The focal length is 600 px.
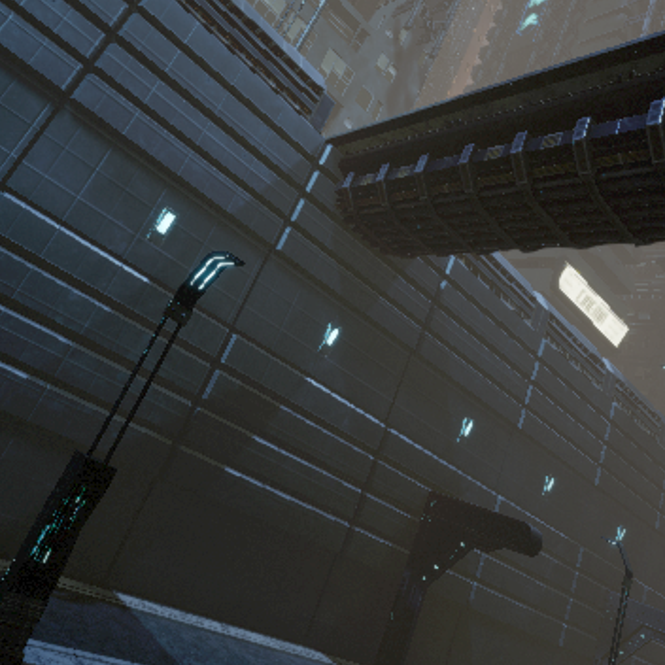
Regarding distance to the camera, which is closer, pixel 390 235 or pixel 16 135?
pixel 16 135

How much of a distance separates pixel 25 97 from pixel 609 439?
25.0m

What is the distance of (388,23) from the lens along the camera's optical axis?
3660 cm

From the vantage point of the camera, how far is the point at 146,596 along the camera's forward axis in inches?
570

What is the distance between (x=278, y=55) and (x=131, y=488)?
37.6 ft

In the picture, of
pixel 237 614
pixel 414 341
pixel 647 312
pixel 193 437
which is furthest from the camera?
pixel 647 312

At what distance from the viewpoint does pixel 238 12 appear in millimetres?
14764

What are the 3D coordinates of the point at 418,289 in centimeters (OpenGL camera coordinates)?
(271, 145, -1913)

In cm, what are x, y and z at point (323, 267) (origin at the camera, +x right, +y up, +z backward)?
(-24, 188, -1651)

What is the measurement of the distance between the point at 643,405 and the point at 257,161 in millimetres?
23426

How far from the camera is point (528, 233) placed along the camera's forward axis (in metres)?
13.4

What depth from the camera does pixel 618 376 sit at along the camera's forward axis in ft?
92.7

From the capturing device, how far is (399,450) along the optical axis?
18.7m

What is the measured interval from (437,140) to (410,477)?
10.4 meters

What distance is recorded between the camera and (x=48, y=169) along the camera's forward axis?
1210cm

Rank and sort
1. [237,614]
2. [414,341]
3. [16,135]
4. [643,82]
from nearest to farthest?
[643,82], [16,135], [237,614], [414,341]

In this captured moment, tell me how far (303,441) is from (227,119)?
8.47 meters

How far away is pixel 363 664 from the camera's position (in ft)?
60.5

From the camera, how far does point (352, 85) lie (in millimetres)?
35025

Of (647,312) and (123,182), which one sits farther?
(647,312)

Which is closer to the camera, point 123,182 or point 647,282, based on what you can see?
point 123,182

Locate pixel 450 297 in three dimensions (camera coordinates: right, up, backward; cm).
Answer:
(386, 126, -1985)

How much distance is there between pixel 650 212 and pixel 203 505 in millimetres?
11565
